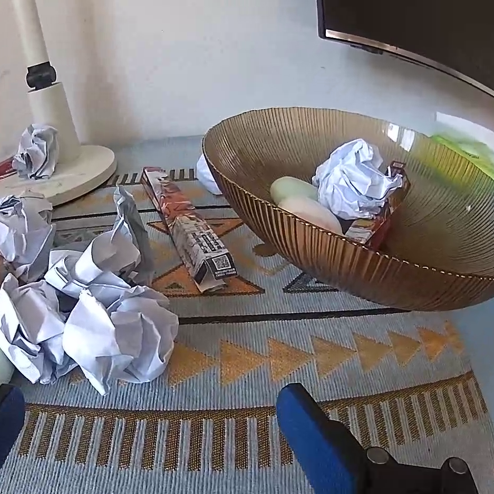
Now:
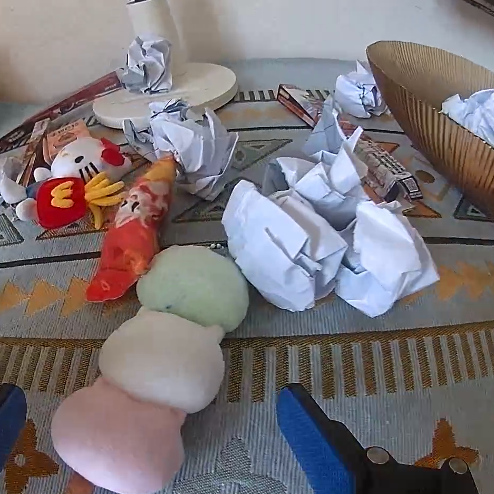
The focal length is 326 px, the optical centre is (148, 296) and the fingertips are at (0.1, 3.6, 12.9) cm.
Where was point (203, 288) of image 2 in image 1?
out of view
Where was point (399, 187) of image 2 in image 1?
[207, 266]
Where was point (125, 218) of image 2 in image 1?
out of view
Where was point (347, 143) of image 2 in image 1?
[114, 235]
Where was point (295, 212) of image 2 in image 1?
[29, 301]
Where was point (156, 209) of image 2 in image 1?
out of view
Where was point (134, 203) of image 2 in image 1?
out of view
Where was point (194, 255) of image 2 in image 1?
out of view
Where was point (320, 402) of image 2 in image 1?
[50, 461]
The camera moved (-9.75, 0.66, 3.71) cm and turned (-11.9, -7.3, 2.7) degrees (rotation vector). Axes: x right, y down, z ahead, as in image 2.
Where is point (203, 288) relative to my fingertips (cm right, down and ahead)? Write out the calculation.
Same point in image 1: out of view, so can't triangulate
Depth by eye ≈ 13.2 cm
Right of the camera = (x − centre x) × depth ÷ focal length = (203 − 148) × 13.2 ÷ 326 = 2.2 cm
Down from the camera = (y − centre y) × depth ÷ focal length = (288 − 296) × 13.2 ÷ 326 = -0.3 cm
From the fingertips = (right, down, depth) − fingertips = (2.2, -0.3, 13.2) − (0.1, 3.6, 12.9) = (2.1, -3.9, 0.3) cm
Between the fingers? no
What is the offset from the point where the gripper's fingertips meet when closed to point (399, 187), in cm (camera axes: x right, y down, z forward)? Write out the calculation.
Same point in image 1: (207, 266)
Lens distortion: too large to triangulate
Depth by eye ≈ 15.1 cm
Right of the camera ≈ 15.8 cm
Down from the camera ≈ -6.8 cm
From the fingertips = (right, down, depth) − fingertips = (15.8, -6.8, 15.1) − (0.1, 3.6, 12.9) = (15.7, -10.4, 2.2) cm
Between the fingers? no
